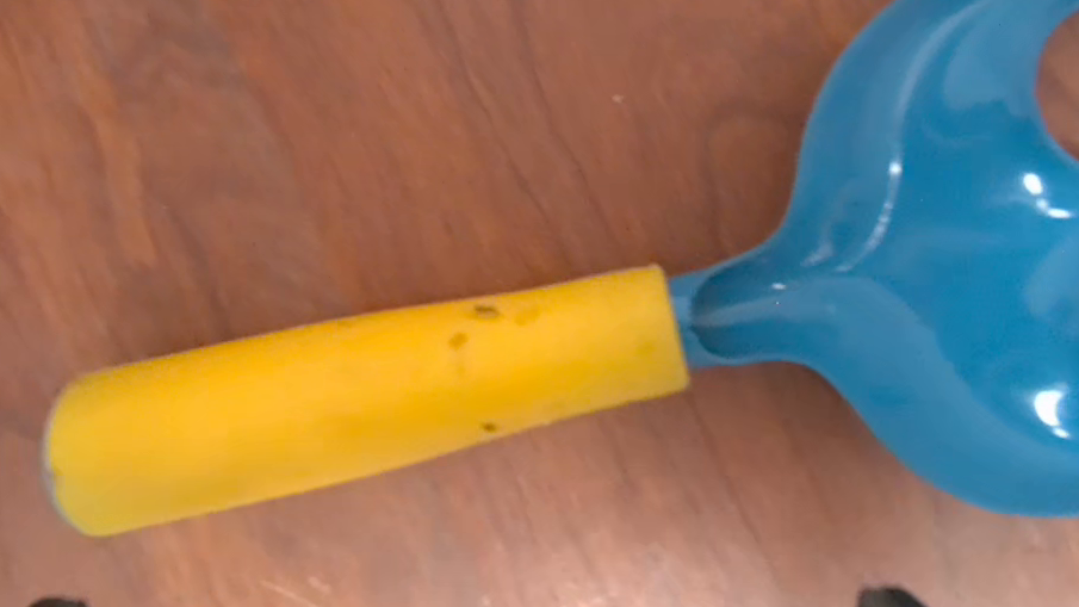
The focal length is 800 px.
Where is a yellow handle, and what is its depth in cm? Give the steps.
Position in the image: (360, 400)
Edge pixels: (48, 466), (675, 327)
Apparent size = √((675 - 48)² + (466 - 327)²) = 642 px
Physical size ≈ 10.1 cm
Depth = focal length · physical size / apparent size = 800 · 10.1 / 642 = 12.6 cm
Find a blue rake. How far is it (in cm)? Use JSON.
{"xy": [968, 290], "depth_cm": 11.2}
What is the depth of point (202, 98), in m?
0.149
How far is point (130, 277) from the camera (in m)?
0.153
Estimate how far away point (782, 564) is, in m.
0.126
